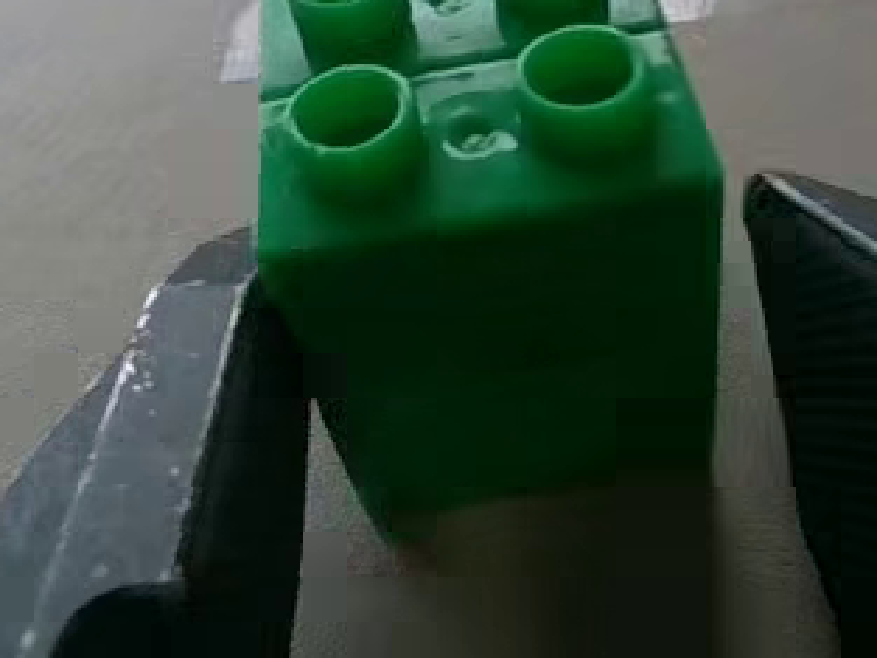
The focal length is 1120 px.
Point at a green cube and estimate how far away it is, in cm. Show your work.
Location: (488, 239)
Edge pixels: (260, 259), (720, 159)
Size in the image = √((720 - 260)² + (259 - 159)²) = 471 px
Real size ≈ 3.1 cm
Distance from the camera = focal length · real size / size in the image = 1120 · 3.1 / 471 = 7.4 cm
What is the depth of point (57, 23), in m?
0.155
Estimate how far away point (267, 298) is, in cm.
7.9
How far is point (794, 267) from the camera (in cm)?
9.6
